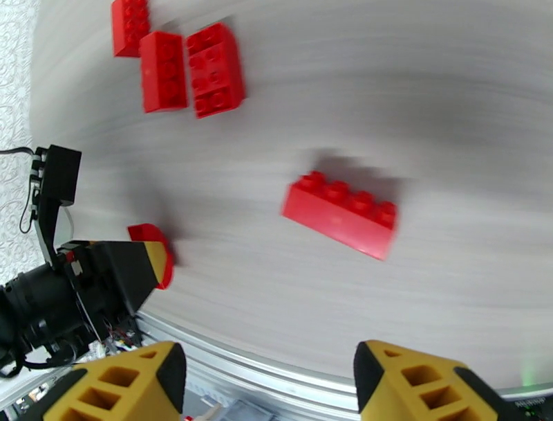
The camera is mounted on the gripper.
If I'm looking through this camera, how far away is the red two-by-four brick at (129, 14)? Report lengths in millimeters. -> 183 mm
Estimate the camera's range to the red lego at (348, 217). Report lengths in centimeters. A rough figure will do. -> 15 cm
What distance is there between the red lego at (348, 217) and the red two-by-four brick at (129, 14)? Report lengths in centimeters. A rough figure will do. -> 25 cm
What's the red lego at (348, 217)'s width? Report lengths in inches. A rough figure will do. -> 1 in
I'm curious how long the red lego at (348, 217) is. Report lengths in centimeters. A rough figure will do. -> 6 cm
